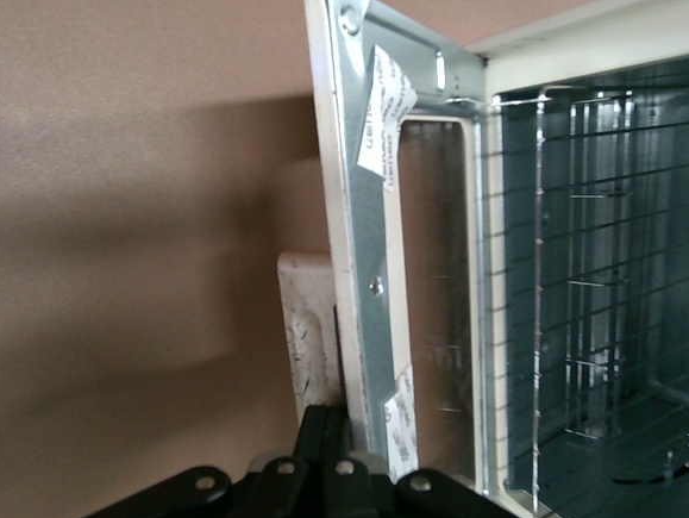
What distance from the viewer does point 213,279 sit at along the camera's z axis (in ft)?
0.784

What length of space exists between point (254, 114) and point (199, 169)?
0.040m

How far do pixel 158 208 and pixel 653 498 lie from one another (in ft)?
1.187

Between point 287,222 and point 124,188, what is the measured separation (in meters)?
0.081

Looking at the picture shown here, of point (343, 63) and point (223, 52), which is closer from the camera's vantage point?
point (343, 63)

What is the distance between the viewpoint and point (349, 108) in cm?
12.9

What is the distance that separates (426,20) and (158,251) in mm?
203

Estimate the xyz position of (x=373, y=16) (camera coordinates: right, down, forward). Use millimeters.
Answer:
(9, -74, 139)

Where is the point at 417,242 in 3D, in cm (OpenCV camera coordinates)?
(4.7, -1.1, 29.5)

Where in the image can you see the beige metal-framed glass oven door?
[387,279]

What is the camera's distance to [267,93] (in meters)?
0.237

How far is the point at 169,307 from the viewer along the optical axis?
0.231m

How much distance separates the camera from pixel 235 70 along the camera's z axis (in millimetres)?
228

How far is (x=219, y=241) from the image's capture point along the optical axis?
0.780ft

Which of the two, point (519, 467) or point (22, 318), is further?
point (519, 467)

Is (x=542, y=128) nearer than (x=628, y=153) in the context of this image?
Yes

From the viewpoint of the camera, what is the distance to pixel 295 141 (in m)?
0.248

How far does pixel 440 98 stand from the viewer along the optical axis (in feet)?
0.627
